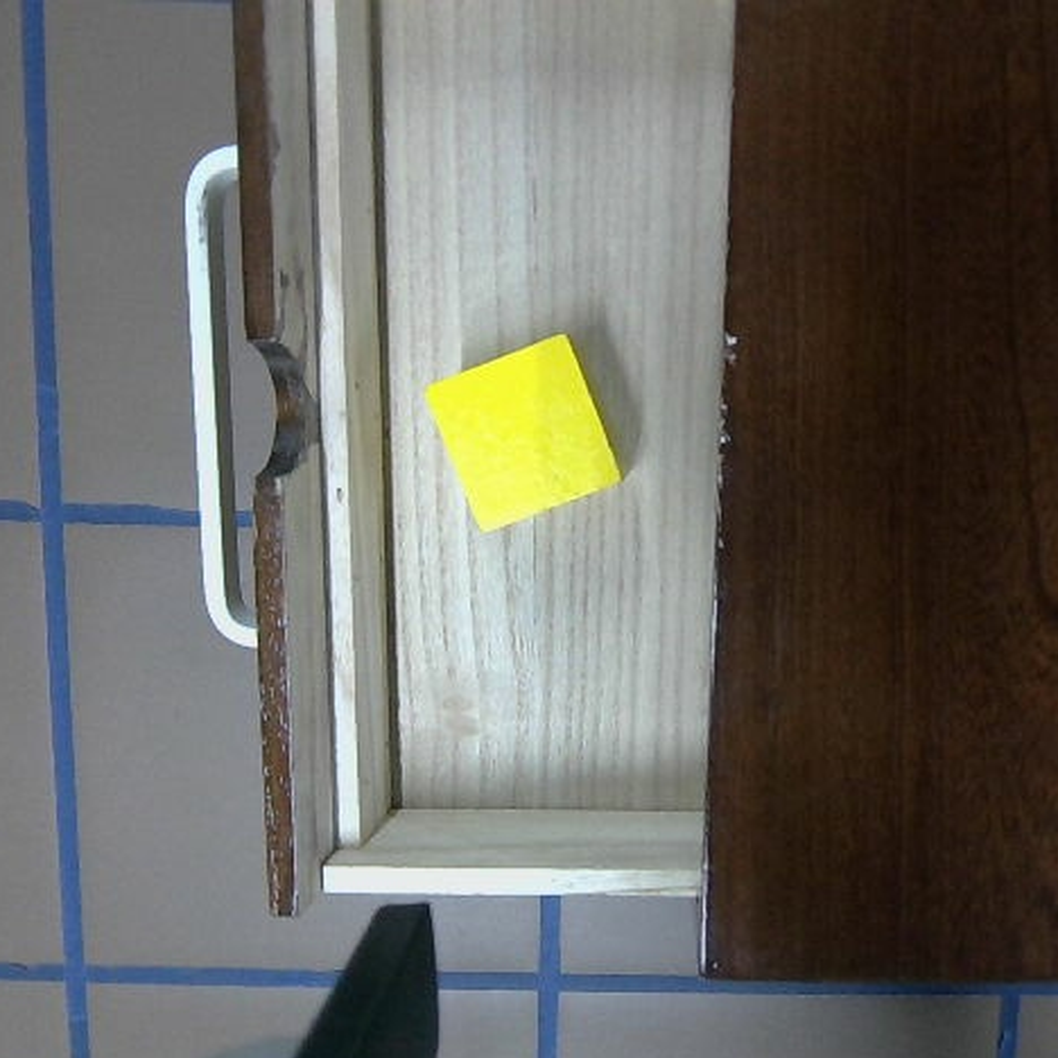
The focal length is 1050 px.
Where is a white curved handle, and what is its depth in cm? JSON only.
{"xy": [215, 175], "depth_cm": 33.9}
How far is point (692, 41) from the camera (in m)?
0.363
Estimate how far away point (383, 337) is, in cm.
37.6
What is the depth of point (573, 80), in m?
0.365
